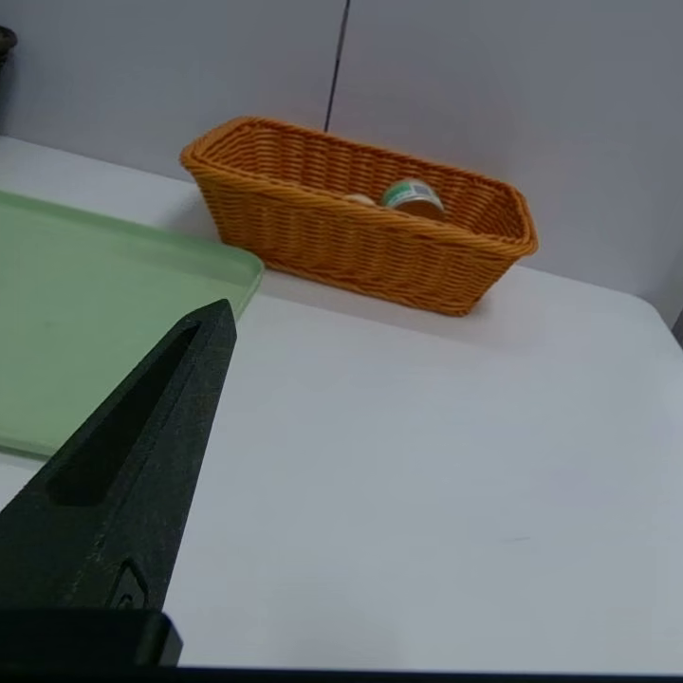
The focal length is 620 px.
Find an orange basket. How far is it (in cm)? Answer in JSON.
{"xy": [361, 241], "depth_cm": 49.4}
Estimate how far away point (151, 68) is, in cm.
61.1
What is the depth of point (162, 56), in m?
0.605
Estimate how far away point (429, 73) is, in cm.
60.0
